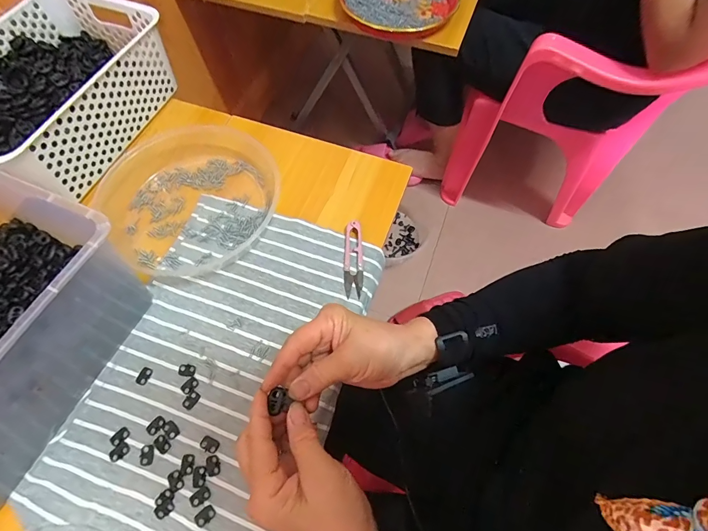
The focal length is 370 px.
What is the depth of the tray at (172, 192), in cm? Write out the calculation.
Opposite edges: (90, 201), (277, 201)
Real size ≈ 25.1 cm
Size in pixels = 277 - 90 = 187 px
Depth = focal length · real size / size in pixels = 370 · 25.1 / 187 = 49.7 cm
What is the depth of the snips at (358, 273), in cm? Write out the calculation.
Opposite edges: (358, 221), (358, 299)
Real size ≈ 9.7 cm
Size in pixels = 299 - 221 = 78 px
Depth = focal length · real size / size in pixels = 370 · 9.7 / 78 = 46.0 cm
